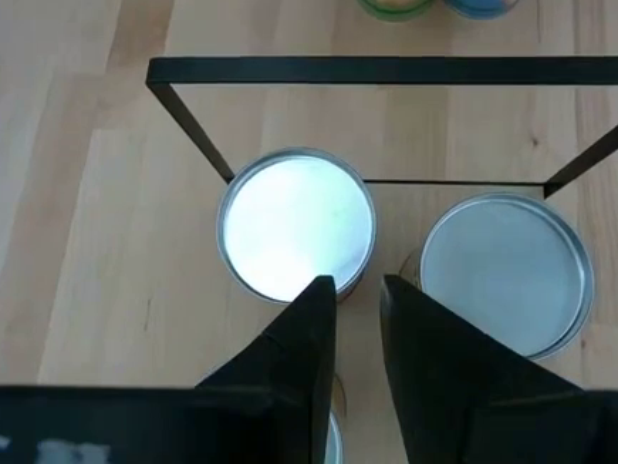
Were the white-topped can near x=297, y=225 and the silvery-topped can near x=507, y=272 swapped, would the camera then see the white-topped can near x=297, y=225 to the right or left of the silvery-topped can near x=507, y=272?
right

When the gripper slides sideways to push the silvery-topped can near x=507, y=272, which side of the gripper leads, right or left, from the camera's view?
right

